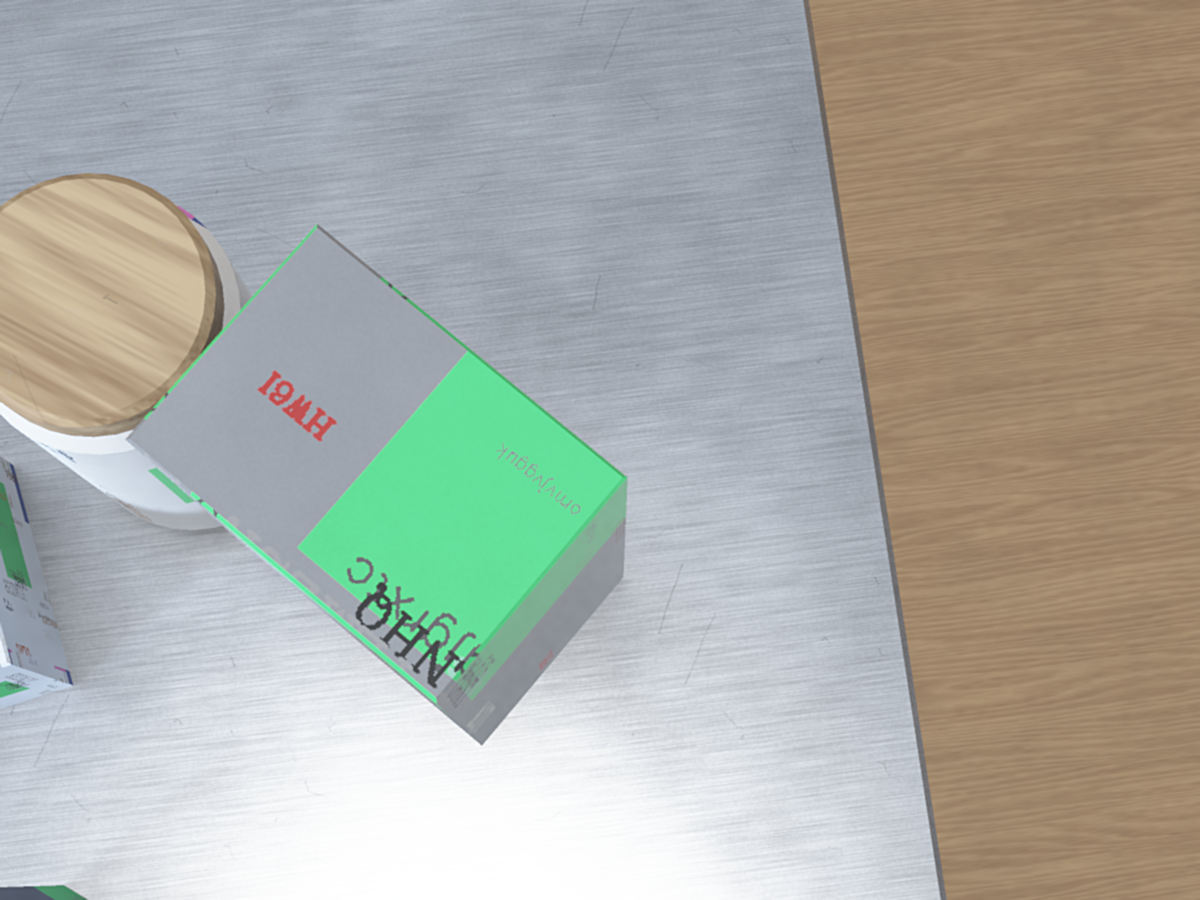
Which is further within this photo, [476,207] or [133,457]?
[476,207]

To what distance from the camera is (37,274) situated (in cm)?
47.9

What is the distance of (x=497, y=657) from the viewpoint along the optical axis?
476mm

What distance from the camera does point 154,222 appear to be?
1.579 ft

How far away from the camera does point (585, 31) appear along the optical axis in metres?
0.636

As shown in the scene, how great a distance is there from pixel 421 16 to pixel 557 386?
12.0 cm

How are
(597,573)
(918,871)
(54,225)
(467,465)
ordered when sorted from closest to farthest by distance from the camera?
(467,465) → (54,225) → (597,573) → (918,871)

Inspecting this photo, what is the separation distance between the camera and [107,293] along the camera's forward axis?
47.8 centimetres

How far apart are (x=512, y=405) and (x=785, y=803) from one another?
19.0cm

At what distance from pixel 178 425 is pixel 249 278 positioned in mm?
176

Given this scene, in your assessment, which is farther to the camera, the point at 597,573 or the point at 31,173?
the point at 31,173

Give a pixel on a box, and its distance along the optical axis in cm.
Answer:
[395, 482], 44.9 cm

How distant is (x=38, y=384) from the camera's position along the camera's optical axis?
47.4 centimetres

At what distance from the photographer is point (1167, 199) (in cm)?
131.3

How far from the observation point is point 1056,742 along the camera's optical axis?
1.250 metres

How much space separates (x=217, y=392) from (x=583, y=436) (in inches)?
6.96

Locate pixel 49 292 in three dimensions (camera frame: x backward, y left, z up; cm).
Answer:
(-47.8, 12.3, 3.5)

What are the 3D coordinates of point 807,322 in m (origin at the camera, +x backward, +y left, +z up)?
(-0.618, -0.060, 0.037)
